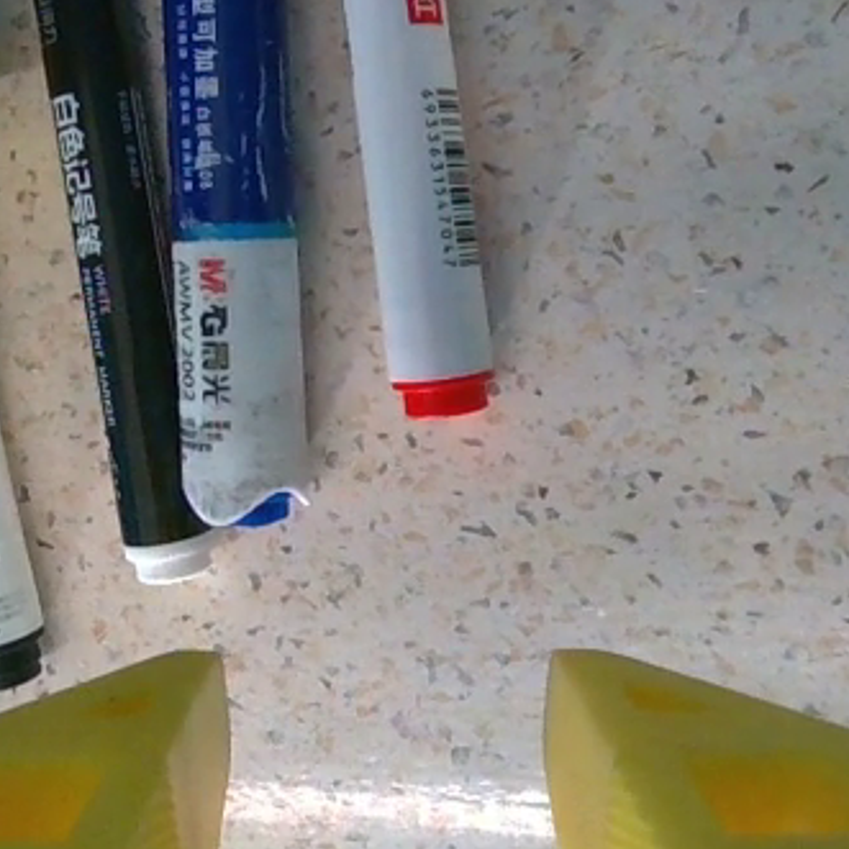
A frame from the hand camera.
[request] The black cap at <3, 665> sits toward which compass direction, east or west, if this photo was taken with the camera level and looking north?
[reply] West
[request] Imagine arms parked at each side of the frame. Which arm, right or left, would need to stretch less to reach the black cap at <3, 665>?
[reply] Left
